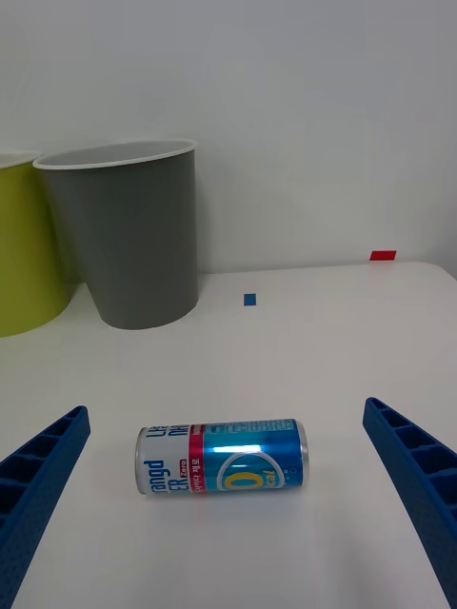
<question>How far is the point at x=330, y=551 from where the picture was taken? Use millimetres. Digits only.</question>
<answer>262</answer>
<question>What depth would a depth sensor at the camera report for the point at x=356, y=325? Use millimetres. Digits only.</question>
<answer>499</answer>
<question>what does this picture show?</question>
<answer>a blue and silver drink can lies on its side on a white surface between two blue gripper fingers, with a grey bin and a yellow-green bin behind it.</answer>
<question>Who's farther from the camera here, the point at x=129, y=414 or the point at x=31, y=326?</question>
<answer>point at x=31, y=326</answer>
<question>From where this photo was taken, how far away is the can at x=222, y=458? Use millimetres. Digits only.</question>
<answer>285</answer>
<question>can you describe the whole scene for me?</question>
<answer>a drink can is lying on its side on a white tabletop, with a dark blue gripper finger at each side of the view. behind it on the left are a grey bin and part of a yellow-green one, standing near a plain pale wall. there's also a small blue square and a small red patch towards the back of the table.</answer>
